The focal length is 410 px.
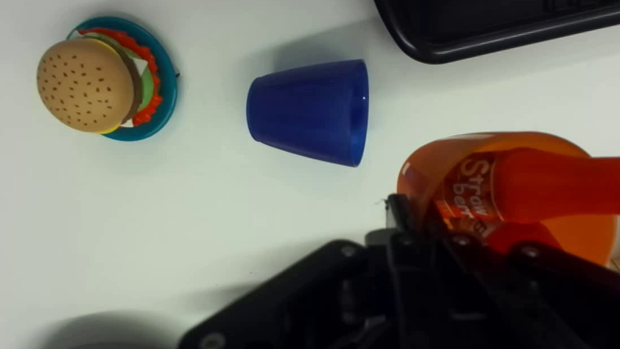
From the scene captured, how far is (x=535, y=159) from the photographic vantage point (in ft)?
0.457

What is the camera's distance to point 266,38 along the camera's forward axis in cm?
32.5

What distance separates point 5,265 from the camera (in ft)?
1.399

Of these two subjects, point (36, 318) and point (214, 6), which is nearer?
point (214, 6)

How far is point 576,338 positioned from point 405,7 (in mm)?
271

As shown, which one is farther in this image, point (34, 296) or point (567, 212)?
point (34, 296)

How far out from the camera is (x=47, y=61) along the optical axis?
290 millimetres

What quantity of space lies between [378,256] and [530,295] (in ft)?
0.148

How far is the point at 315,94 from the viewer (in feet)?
0.908

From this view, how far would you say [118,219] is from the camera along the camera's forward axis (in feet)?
1.297

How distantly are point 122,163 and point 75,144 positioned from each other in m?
0.043

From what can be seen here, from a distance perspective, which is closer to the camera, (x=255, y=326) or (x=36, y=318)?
(x=255, y=326)

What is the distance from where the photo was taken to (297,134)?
0.287 meters

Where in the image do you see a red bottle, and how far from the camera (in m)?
[567,185], 0.130 m

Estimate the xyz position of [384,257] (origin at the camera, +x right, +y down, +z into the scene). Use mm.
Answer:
(23, 25, 126)

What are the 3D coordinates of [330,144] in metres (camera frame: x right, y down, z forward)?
(0.014, -0.021, 0.281)

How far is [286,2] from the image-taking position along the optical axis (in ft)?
1.031

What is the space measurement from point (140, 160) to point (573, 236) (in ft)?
1.088
